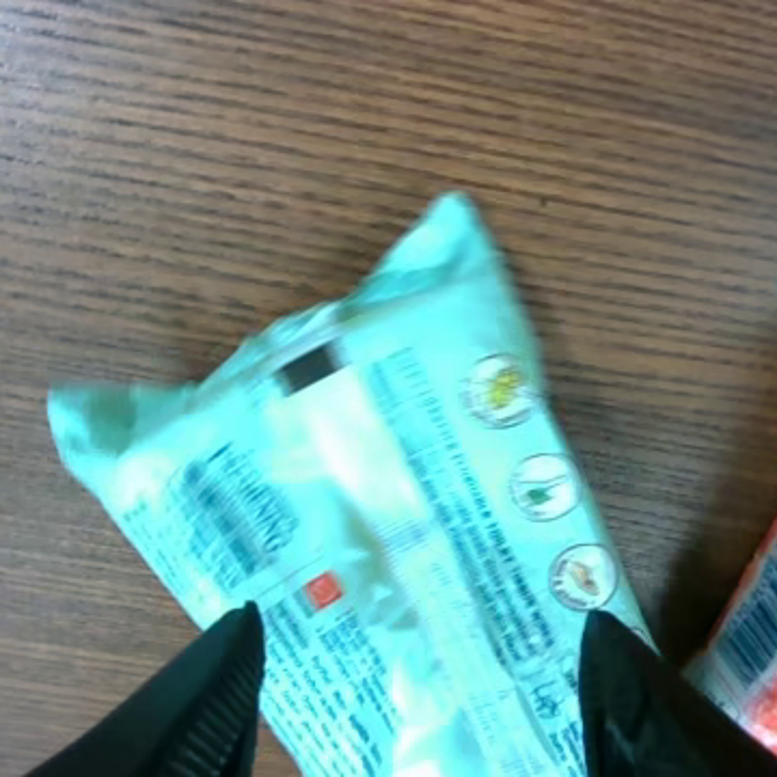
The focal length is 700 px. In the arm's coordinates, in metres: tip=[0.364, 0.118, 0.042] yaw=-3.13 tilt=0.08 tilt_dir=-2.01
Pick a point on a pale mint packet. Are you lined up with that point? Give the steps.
Pale mint packet: pixel (383, 501)
Going straight down, the gripper lands at: (414, 518)
Error right in the picture ≈ -0.006 m
Error up in the picture ≈ 0.003 m
Picture right, in the arm's axes = (cos(yaw), sin(yaw)) = (cos(-3.13), sin(-3.13)) = (-1.000, -0.012)
Picture up, in the arm's axes = (-sin(yaw), cos(yaw)) = (0.012, -1.000)
Move = error right × picture right + error up × picture up = -0.006 × (-1.000, -0.012) + 0.003 × (0.012, -1.000) = (0.006, -0.003) m
Target = tip + move = (0.364, 0.118) + (0.006, -0.003) = (0.370, 0.115) m
Distance to move = √(0.006² + (-0.003)²) = 0.007 m
Lined up (within 0.02 m)? 0.007 < 0.02, so yes
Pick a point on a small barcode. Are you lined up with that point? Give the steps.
Small barcode: pixel (223, 519)
Going straight down, the gripper lands at: (414, 518)
Error right in the picture ≈ -0.034 m
Error up in the picture ≈ 0.000 m
Picture right, in the arm's axes = (cos(yaw), sin(yaw)) = (cos(-3.13), sin(-3.13)) = (-1.000, -0.012)
Picture up, in the arm's axes = (-sin(yaw), cos(yaw)) = (0.012, -1.000)
Move = error right × picture right + error up × picture up = -0.034 × (-1.000, -0.012) + 0.000 × (0.012, -1.000) = (0.034, 0.000) m
Target = tip + move = (0.364, 0.118) + (0.034, 0.000) = (0.398, 0.118) m
Distance to move = √(0.034² + 0.000²) = 0.034 m
Lined up (within 0.02 m)? 0.034 ≥ 0.02, so no
